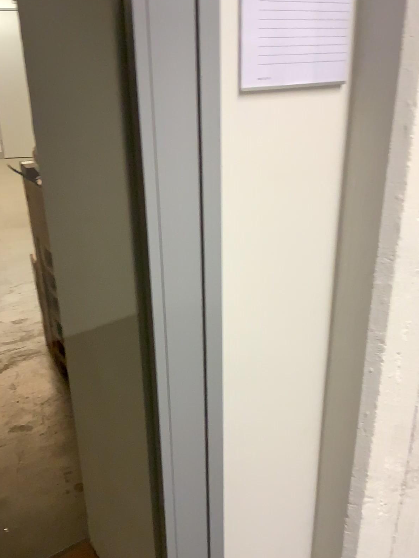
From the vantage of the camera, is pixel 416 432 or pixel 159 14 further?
pixel 416 432

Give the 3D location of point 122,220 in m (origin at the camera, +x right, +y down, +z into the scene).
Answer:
(-0.18, -0.12, 1.18)

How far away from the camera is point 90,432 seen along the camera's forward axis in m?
1.73

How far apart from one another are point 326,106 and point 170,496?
29.6 inches

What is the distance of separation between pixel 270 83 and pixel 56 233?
0.86 meters

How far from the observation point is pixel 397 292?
1.05 meters

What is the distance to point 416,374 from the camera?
118 centimetres

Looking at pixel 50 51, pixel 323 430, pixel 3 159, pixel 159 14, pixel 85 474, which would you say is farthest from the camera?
pixel 3 159

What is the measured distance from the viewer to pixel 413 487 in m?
1.42

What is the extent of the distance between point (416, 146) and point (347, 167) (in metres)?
0.12

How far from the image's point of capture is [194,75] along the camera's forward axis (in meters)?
0.79

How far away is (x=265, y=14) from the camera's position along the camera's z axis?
836mm

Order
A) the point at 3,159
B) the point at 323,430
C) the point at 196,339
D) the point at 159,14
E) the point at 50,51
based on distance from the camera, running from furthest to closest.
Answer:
the point at 3,159 > the point at 50,51 > the point at 323,430 > the point at 196,339 > the point at 159,14

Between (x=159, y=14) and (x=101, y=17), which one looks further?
(x=101, y=17)

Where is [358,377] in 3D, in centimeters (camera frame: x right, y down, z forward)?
(30, 20, 112)

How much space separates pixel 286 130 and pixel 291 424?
62 cm

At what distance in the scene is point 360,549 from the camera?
134cm

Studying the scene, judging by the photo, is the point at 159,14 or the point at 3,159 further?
the point at 3,159

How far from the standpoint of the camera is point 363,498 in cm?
125

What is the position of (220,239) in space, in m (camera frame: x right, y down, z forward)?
(0.02, -0.06, 0.91)

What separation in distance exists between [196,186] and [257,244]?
0.17 m

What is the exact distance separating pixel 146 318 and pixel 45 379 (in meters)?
2.65

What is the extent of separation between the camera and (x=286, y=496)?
4.15 ft
